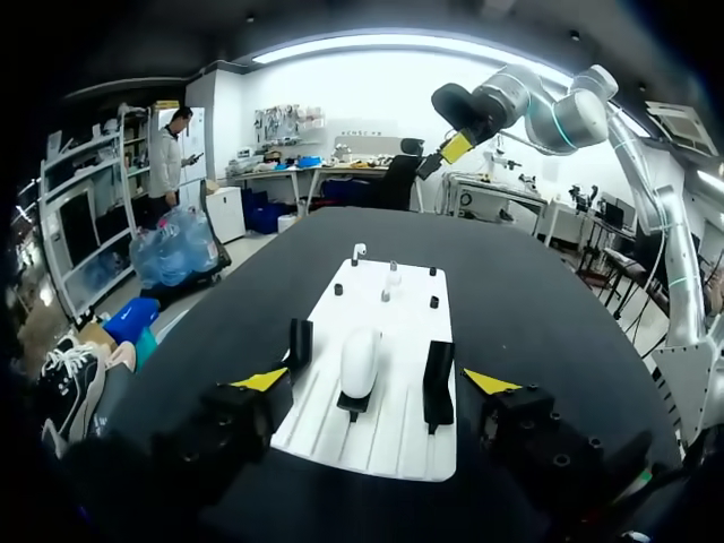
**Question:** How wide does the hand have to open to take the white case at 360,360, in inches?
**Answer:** 1.0 inches

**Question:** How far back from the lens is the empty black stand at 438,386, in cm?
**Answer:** 16.7 centimeters

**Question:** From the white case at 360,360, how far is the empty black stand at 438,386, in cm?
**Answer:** 6.4 centimeters

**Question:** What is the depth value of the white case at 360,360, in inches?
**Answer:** 6.2 inches

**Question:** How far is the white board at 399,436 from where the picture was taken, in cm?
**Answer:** 15.2 centimeters

